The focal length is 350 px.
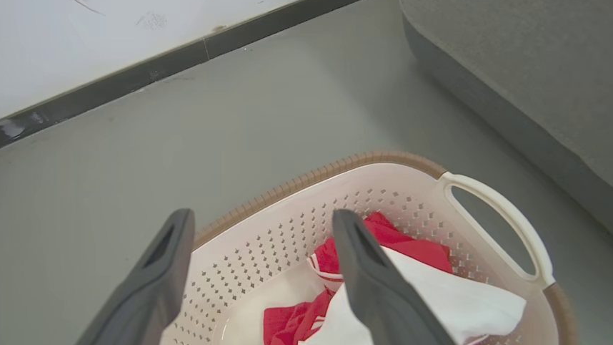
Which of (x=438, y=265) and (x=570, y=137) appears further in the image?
(x=570, y=137)

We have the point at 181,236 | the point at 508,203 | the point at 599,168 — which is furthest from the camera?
the point at 599,168

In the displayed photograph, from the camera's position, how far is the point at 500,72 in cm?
43.4

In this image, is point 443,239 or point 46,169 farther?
point 46,169

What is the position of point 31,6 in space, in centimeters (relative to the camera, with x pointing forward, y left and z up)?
(46.6, 39.5, 24.1)

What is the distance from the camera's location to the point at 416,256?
0.343 meters

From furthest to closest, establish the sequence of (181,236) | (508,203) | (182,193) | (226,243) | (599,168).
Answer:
(182,193)
(599,168)
(226,243)
(508,203)
(181,236)

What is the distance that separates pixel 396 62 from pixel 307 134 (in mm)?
239

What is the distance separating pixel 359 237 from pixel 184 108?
1.941ft

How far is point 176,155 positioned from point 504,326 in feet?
1.606

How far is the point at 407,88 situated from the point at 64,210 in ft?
1.993

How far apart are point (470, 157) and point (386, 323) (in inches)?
21.60

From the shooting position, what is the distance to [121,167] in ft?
1.785

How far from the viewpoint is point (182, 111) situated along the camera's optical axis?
61.4 centimetres

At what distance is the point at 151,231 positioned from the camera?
1.574ft

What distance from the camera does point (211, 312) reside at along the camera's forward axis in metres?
0.383

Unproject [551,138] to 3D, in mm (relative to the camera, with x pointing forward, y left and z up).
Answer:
(413, -274, 38)

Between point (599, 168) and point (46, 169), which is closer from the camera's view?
point (599, 168)

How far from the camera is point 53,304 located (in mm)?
417

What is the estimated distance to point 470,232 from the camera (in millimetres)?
328

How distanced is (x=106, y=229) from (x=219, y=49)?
1.324 feet

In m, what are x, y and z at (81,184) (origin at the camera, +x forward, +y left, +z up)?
(0.523, 0.361, -0.018)

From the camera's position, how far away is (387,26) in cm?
74.2
